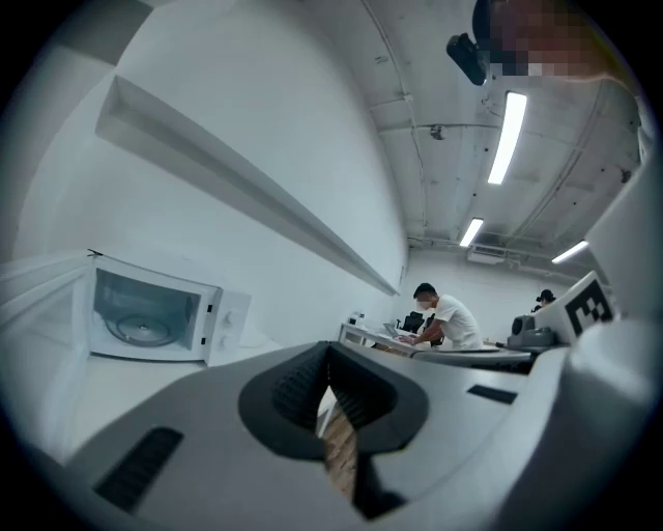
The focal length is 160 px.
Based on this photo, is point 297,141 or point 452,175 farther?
point 452,175

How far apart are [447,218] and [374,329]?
9.425 feet

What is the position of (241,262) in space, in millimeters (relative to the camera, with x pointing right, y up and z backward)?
(-441, 14, -712)

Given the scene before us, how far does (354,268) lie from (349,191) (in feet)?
2.991

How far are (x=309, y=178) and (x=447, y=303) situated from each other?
4.991ft

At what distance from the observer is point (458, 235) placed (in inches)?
127.92

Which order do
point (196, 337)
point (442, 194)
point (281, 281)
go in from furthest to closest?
point (442, 194) > point (281, 281) > point (196, 337)

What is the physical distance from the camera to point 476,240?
9.854 feet

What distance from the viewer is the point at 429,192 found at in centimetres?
234.8

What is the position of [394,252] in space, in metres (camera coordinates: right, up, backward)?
(1.157, 0.242, -2.733)

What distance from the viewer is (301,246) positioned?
1.051 meters

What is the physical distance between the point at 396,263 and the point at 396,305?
1877 mm

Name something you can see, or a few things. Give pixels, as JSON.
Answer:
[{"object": "microwave", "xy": [155, 316]}]

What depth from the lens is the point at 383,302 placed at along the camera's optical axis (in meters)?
3.301

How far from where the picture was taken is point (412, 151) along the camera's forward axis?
5.490 ft

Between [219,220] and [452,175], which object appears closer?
[219,220]

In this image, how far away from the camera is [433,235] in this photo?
3.661 meters

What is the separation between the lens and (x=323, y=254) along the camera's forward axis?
4.189 ft
